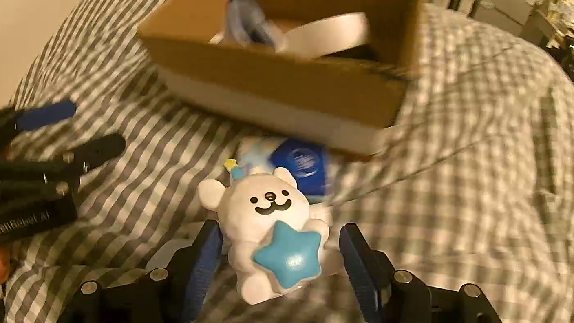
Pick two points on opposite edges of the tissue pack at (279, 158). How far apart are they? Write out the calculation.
Physical size ≈ 7.7 cm
Opposite edges: (241, 141), (326, 179)
Size in the image = sqrt((326 - 241)^2 + (179 - 141)^2) = 93 px
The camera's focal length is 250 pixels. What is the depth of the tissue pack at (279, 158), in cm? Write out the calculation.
Depth = focal length * physical size / size in the image = 250 * 7.7 / 93 = 20.7 cm
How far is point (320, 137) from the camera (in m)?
0.20
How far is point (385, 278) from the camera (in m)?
0.07
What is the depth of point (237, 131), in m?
0.24
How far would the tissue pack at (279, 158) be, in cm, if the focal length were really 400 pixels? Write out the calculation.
Depth = focal length * physical size / size in the image = 400 * 7.7 / 93 = 33.1 cm
